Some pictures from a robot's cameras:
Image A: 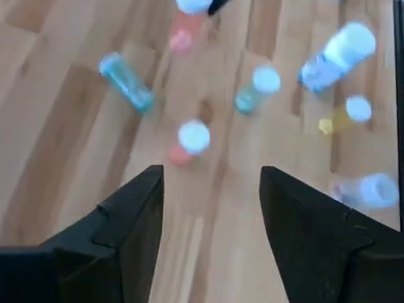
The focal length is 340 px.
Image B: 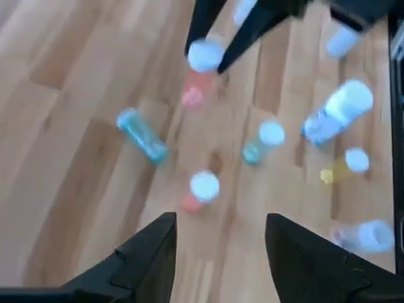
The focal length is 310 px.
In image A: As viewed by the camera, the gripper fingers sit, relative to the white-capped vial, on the left.
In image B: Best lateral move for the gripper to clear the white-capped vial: left.
